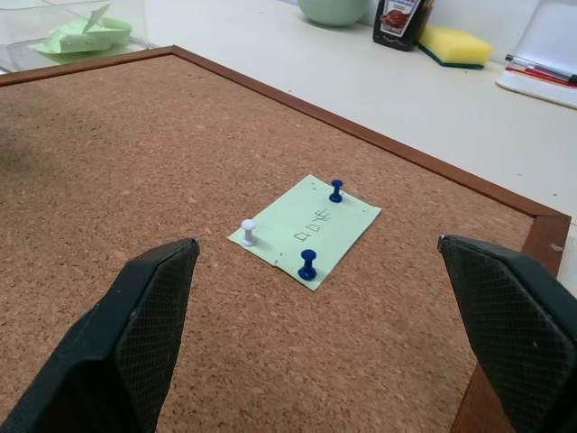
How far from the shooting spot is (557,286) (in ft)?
0.22

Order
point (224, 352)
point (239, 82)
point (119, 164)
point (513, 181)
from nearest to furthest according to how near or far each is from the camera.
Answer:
point (224, 352)
point (119, 164)
point (513, 181)
point (239, 82)

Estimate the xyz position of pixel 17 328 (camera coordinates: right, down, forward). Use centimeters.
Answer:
(-9.7, 4.1, 12.6)

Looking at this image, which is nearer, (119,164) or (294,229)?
(294,229)

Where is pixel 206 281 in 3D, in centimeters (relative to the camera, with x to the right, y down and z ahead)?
(-3.4, 2.8, 15.2)

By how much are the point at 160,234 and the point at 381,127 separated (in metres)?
0.22

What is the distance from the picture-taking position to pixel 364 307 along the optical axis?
0.497 feet

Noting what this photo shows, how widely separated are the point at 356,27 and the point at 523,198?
1.600 feet

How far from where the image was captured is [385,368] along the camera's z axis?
131 mm

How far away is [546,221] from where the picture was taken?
214 mm

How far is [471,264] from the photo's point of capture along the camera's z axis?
8.4 cm

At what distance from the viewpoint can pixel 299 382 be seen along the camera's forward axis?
0.12 meters

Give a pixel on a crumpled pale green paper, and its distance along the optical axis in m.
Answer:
[84, 34], 0.344 m

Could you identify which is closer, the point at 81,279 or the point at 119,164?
the point at 81,279

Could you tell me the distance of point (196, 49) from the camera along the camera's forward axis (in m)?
0.42

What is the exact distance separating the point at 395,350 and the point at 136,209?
138 mm

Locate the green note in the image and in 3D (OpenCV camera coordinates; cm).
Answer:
[306, 230], at (1.1, 0.8, 18.4)

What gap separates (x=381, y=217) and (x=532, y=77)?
41.0cm

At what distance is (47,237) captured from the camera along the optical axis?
160mm
